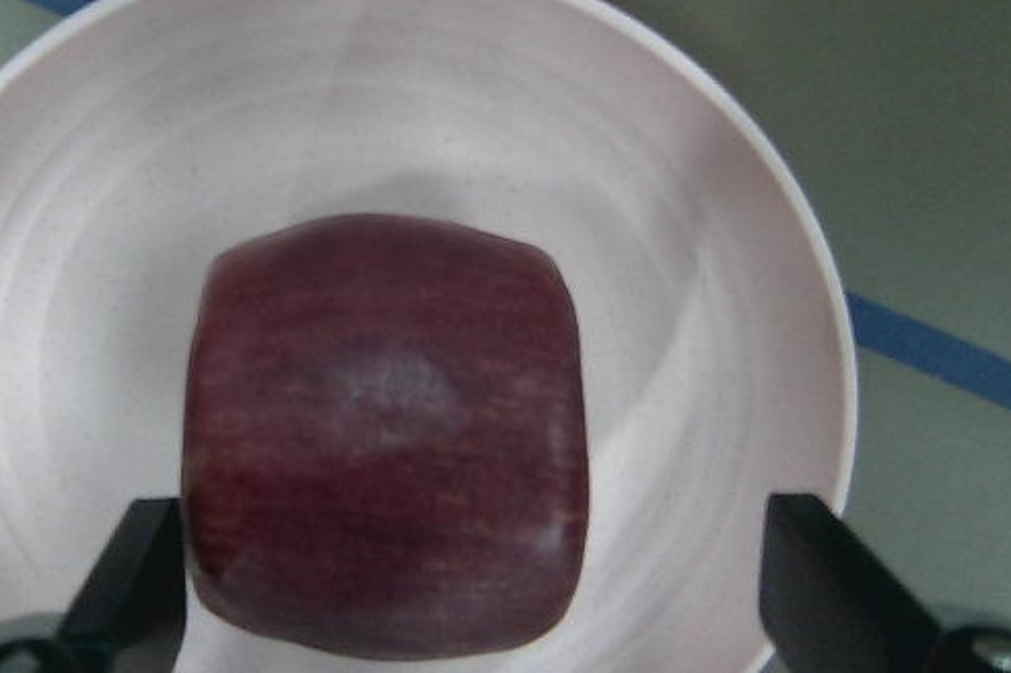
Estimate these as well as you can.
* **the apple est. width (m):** 0.06
